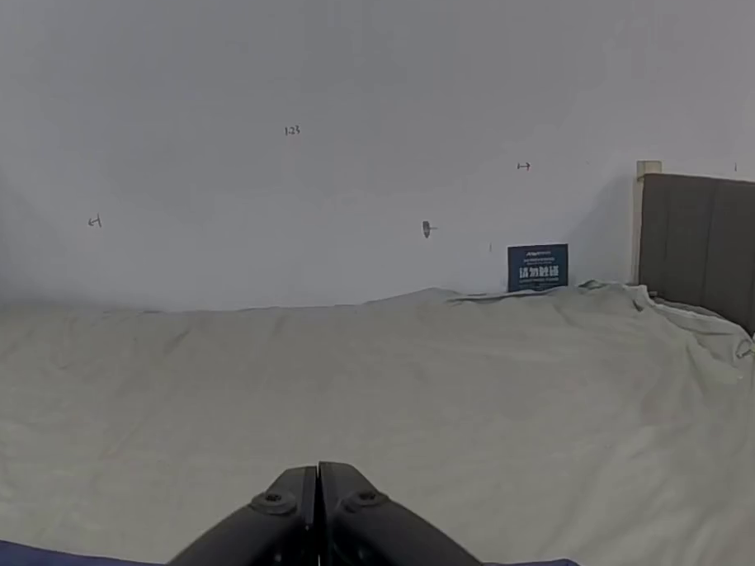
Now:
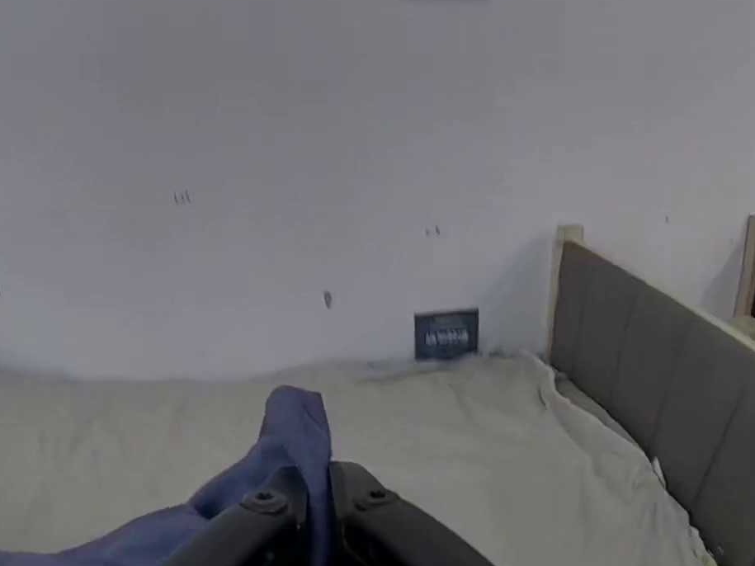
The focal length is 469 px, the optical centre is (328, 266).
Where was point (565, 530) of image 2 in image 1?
[682, 388]
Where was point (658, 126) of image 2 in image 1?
[717, 79]
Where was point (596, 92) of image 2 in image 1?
[659, 45]
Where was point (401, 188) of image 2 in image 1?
[492, 123]
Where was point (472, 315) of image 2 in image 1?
[561, 250]
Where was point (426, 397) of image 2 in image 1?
[524, 309]
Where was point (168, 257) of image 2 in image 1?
[274, 184]
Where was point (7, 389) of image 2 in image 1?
[96, 315]
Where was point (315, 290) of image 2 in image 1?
[413, 219]
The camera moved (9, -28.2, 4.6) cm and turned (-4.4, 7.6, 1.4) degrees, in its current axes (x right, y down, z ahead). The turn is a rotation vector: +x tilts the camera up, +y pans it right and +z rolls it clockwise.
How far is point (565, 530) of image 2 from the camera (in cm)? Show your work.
Same point in image 1: (682, 388)
Lens distortion: too large to triangulate
Estimated depth ≈ 58.8 cm
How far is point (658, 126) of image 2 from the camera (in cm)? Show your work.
Same point in image 1: (717, 79)
Lens distortion: too large to triangulate
Estimated depth ≈ 107.3 cm
